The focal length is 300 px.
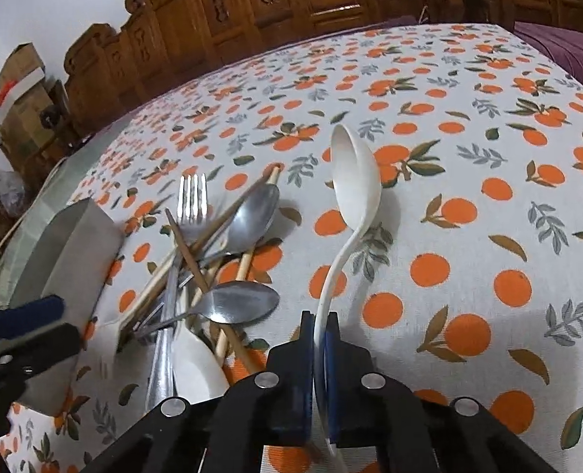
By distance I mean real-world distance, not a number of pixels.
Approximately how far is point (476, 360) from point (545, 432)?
50mm

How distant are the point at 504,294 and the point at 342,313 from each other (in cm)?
8.3

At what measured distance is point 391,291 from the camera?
142 millimetres

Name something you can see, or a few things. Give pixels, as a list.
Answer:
- white ladle (354, 183)

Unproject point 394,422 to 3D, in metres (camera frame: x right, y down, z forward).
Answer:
(0.024, 0.045, 0.059)

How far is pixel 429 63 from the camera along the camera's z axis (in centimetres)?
29.9

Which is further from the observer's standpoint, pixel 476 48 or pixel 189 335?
pixel 476 48

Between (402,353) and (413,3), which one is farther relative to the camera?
(413,3)

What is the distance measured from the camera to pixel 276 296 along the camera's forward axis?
166 mm

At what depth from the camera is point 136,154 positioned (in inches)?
17.24

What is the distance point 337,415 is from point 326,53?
1.662 ft

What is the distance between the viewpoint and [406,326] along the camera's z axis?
0.128m

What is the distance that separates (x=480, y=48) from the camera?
30.2 centimetres

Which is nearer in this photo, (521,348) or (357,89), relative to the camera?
(521,348)

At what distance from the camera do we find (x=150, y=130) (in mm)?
495

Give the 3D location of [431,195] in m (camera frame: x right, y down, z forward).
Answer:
(0.086, -0.026, 0.171)

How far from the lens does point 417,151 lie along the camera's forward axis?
20.0cm

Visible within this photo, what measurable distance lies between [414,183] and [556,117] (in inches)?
6.78
